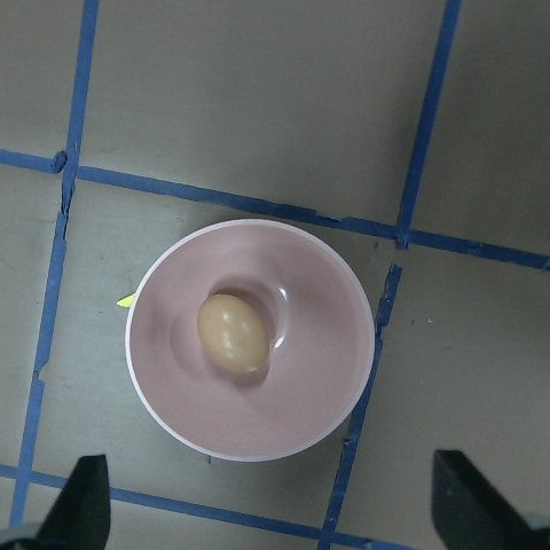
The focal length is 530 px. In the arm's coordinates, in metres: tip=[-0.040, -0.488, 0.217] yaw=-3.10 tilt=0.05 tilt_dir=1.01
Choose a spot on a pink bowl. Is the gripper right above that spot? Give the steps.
Pink bowl: at (272, 413)
Spot straight below the gripper: (252, 319)
Offset right in the image ≈ 0.012 m
Offset up in the image ≈ -0.065 m
Image right, in the arm's axes = (cos(yaw), sin(yaw)) = (cos(-3.10), sin(-3.10)) = (-0.999, -0.042)
Image up, in the arm's axes = (-sin(yaw), cos(yaw)) = (0.042, -0.999)
Move = offset right × image right + offset up × image up = 0.012 × (-0.999, -0.042) + (-0.065) × (0.042, -0.999) = (-0.015, 0.064) m
Target = tip + move = (-0.040, -0.488) + (-0.015, 0.064) = (-0.055, -0.424) m
Length of the move = √((-0.015)² + 0.064²) = 0.066 m
Lined up (within 0.02 m)? 0.066 ≥ 0.02, so no
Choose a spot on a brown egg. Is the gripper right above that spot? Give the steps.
Brown egg: at (234, 335)
Spot straight below the gripper: (252, 319)
Offset right in the image ≈ -0.012 m
Offset up in the image ≈ -0.009 m
Image right, in the arm's axes = (cos(yaw), sin(yaw)) = (cos(-3.10), sin(-3.10)) = (-0.999, -0.042)
Image up, in the arm's axes = (-sin(yaw), cos(yaw)) = (0.042, -0.999)
Move = offset right × image right + offset up × image up = -0.012 × (-0.999, -0.042) + (-0.009) × (0.042, -0.999) = (0.012, 0.009) m
Target = tip + move = (-0.040, -0.488) + (0.012, 0.009) = (-0.028, -0.479) m
Length of the move = √(0.012² + 0.009²) = 0.015 m
Lined up (within 0.02 m)? 0.015 < 0.02, so yes
